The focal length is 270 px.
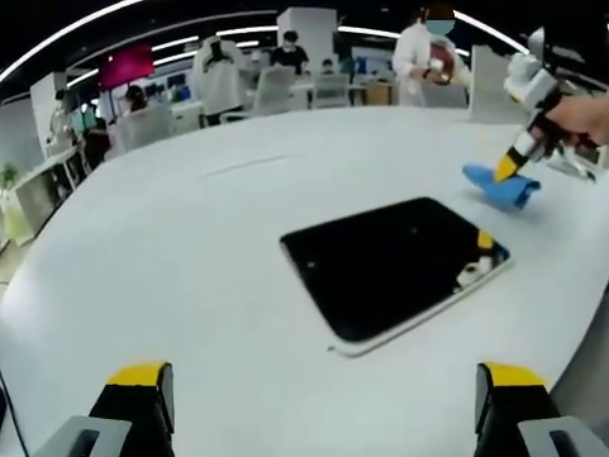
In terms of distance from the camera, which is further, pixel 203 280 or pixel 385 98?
pixel 385 98

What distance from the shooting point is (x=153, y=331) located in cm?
20.8

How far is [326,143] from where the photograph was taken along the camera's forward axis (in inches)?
25.40

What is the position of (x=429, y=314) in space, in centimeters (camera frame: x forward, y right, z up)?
(20.3, 10.7, -7.2)

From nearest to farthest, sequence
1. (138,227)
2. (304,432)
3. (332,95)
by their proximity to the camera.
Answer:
(304,432) < (138,227) < (332,95)

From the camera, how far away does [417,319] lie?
199mm

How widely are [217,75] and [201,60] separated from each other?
24.4cm

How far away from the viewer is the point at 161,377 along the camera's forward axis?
8.1 cm

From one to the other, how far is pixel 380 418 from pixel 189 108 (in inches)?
112.38

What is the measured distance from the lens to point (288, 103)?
225.1 centimetres

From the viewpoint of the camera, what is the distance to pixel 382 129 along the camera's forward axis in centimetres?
77.0

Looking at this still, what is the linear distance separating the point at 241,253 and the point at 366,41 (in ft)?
21.716

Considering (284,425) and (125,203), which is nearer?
(284,425)

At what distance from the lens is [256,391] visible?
0.162 meters

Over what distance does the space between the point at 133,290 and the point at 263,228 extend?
0.178 m

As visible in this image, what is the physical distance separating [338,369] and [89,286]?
32.1cm

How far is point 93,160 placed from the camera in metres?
2.749

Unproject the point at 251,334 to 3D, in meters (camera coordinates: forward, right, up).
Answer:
(0.204, -0.044, -0.086)

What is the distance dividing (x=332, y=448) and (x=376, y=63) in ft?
21.661

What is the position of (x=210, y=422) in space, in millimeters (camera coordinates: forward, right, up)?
(140, -66, -130)

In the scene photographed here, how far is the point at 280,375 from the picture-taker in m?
0.173

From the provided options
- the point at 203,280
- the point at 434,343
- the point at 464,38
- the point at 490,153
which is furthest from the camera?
the point at 464,38

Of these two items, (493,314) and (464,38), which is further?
(464,38)
